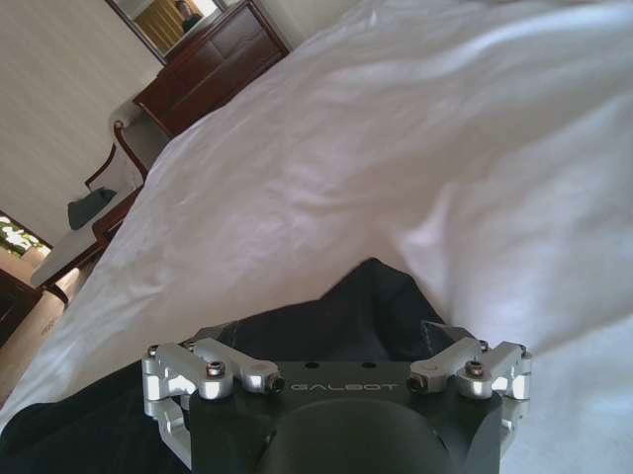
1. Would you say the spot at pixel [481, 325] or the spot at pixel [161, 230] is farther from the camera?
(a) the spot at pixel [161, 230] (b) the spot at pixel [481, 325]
a
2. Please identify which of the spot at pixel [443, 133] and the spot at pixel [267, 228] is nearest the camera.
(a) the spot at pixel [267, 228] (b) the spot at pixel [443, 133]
b
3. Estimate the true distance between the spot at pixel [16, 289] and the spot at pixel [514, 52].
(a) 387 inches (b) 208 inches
b
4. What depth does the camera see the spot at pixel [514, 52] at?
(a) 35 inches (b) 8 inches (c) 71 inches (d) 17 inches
d
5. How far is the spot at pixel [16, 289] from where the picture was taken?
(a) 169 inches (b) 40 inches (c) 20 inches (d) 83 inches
a
